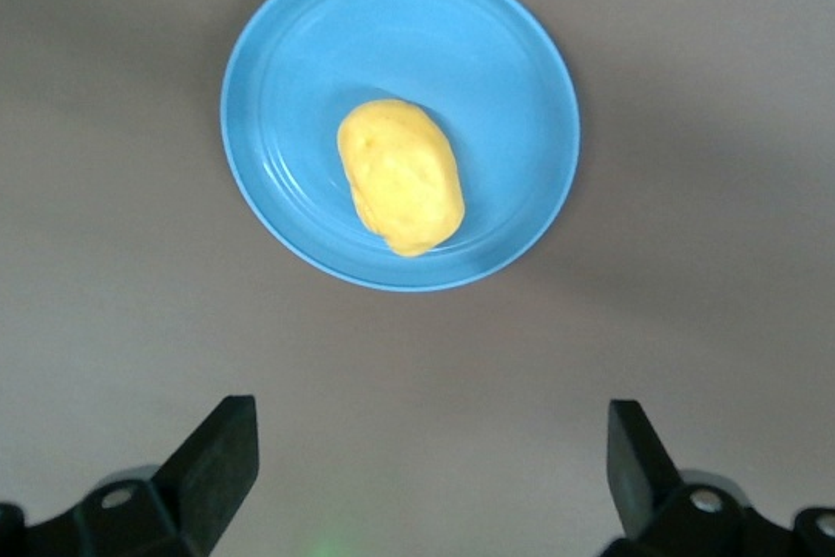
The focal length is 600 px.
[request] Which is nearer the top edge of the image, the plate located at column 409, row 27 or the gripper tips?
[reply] the plate located at column 409, row 27
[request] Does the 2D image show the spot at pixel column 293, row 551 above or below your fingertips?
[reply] below
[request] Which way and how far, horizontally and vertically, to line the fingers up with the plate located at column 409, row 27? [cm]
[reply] 2.4 cm to the left, 13.1 cm up
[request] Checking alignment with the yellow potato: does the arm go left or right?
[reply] left
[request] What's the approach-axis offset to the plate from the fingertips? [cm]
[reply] 17.1 cm
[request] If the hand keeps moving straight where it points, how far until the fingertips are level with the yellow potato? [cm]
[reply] 15.4 cm
